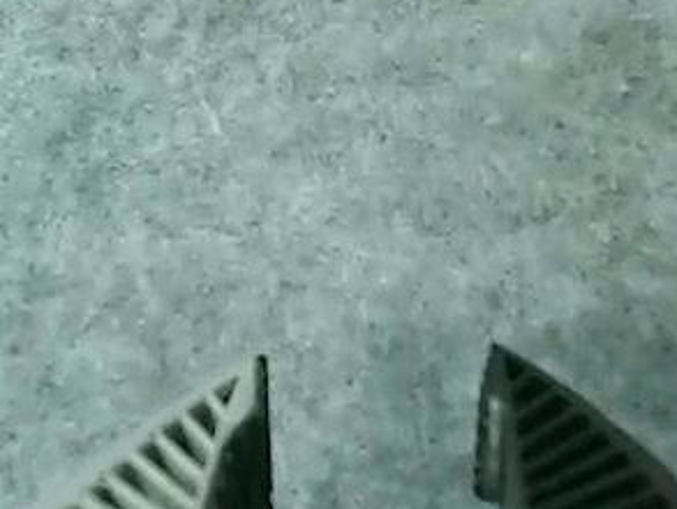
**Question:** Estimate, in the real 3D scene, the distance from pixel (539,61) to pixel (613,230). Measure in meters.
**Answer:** ~0.036 m

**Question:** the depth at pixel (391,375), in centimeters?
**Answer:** ~17.2 cm

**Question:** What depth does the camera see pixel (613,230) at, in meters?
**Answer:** ~0.175 m

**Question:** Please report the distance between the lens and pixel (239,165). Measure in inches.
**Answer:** ~7.6 in

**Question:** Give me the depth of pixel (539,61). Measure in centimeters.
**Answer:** ~19.0 cm

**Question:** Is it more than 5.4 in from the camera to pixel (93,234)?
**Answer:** yes

